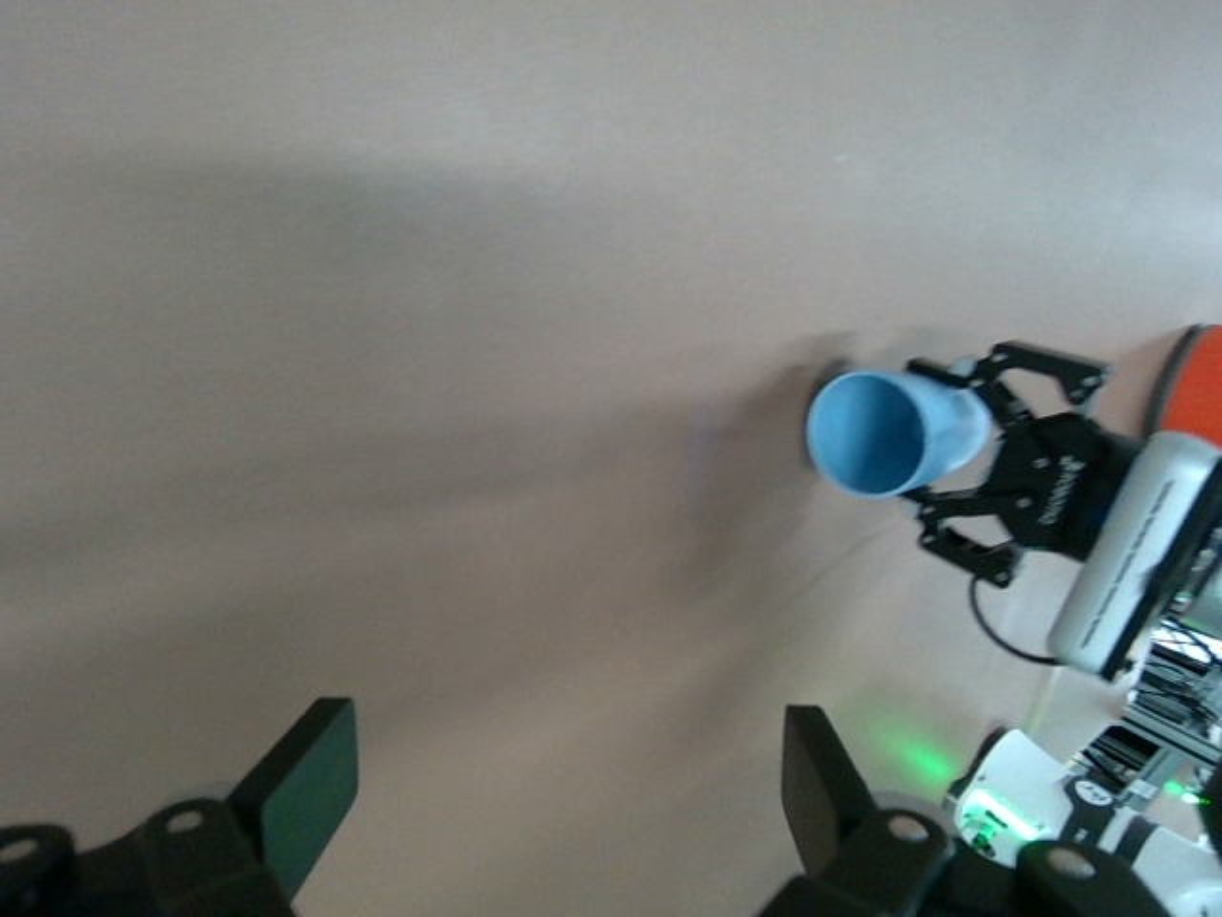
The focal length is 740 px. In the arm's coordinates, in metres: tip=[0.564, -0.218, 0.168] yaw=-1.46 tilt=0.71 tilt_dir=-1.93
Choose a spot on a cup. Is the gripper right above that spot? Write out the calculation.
Cup: pixel (890, 432)
Going straight down, the gripper lands at: (324, 498)
Error right in the image ≈ 0.356 m
Error up in the image ≈ -0.049 m (as if seen from straight overhead; perspective puts the point's pixel above the landing spot)
Image right, in the arm's axes = (cos(yaw), sin(yaw)) = (cos(-1.46), sin(-1.46)) = (0.111, -0.994)
Image up, in the arm's axes = (-sin(yaw), cos(yaw)) = (0.994, 0.111)
Move = error right · image right + error up · image up = 0.356 · (0.111, -0.994) + (-0.049) · (0.994, 0.111) = (-0.009, -0.359) m
Goal = tip + move = (0.564, -0.218) + (-0.009, -0.359) = (0.555, -0.577) m
Length of the move = √((-0.009)² + (-0.359)²) = 0.359 m
Lined up (within 0.02 m)? 0.359 ≥ 0.02, so no
